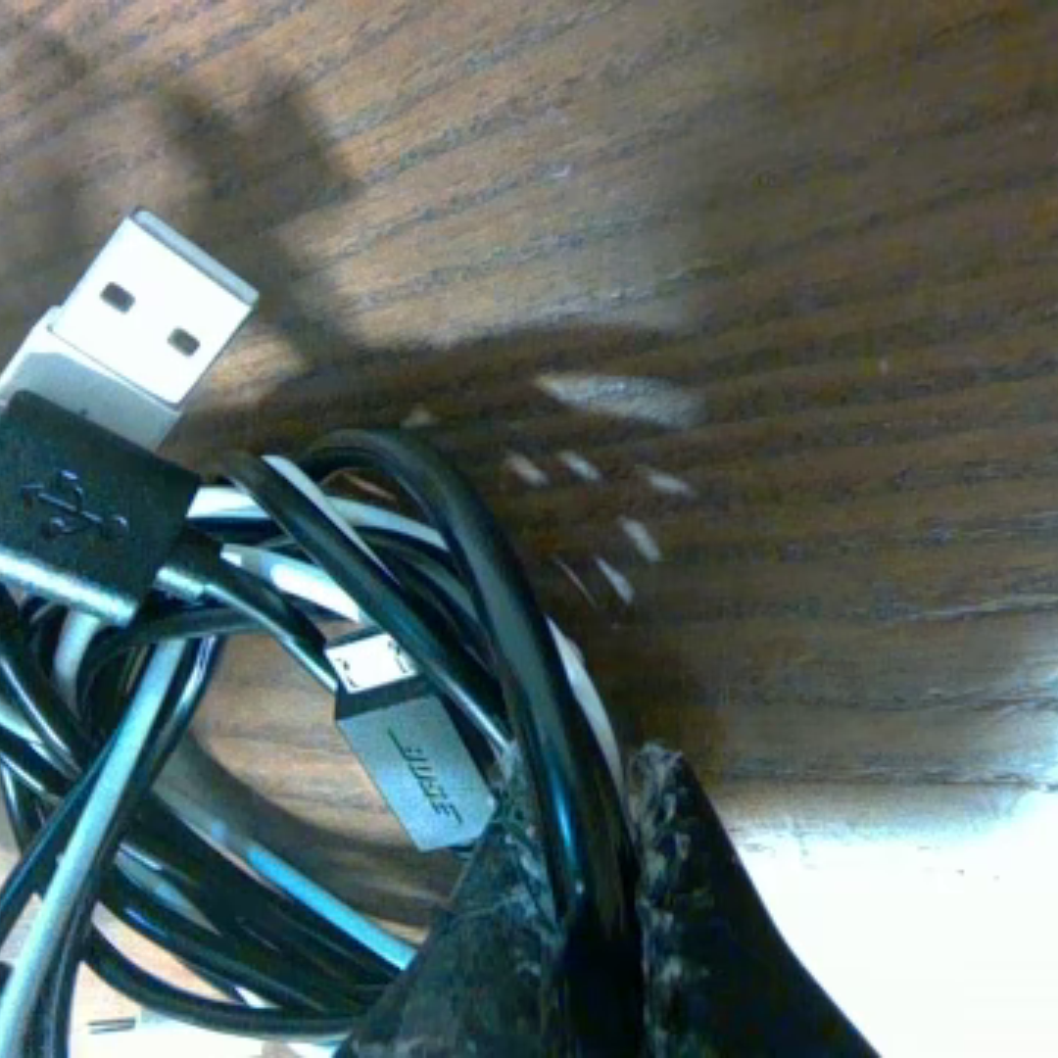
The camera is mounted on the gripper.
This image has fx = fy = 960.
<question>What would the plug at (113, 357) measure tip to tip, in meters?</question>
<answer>0.018 meters</answer>
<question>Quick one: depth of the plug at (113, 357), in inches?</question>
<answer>3.3 inches</answer>
